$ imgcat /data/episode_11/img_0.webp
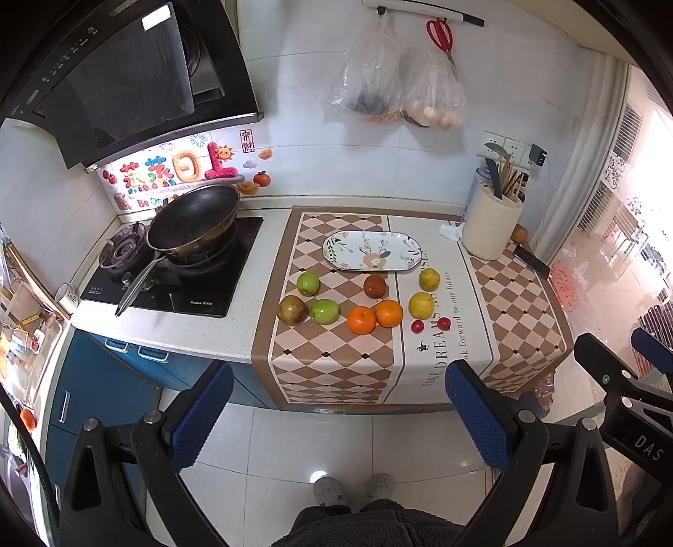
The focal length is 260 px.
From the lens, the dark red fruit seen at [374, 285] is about 601 mm away.
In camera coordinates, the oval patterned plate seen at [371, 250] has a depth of 735 mm.
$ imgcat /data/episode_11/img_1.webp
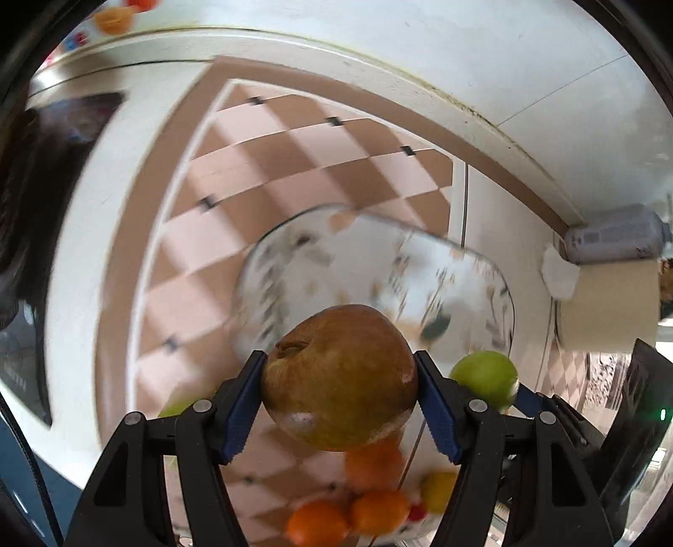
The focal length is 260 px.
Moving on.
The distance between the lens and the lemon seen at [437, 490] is 198 mm.
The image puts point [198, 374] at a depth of 180 mm.
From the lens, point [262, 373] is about 100 mm away.
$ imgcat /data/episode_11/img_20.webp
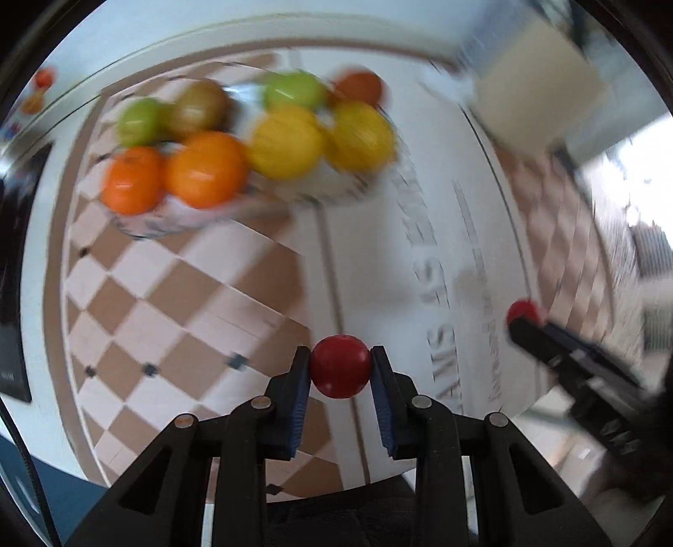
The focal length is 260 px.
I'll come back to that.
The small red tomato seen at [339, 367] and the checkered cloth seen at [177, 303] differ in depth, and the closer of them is the small red tomato.
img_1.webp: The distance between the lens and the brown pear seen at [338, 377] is 84 mm.
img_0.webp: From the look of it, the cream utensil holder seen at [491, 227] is 641 mm from the camera.
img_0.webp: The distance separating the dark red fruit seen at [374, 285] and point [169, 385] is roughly 1189 mm.
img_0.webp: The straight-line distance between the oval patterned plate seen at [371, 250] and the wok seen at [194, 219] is 582 mm.
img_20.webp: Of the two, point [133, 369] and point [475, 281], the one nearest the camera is point [133, 369].
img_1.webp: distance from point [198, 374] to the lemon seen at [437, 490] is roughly 268 mm
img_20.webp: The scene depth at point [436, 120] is 265 mm.
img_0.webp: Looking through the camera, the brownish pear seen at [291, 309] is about 556 mm away.
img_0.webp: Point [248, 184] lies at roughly 821 mm from the camera.
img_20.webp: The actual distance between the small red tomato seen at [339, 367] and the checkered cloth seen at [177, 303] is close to 159 mm.
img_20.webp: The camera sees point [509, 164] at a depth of 279 mm.
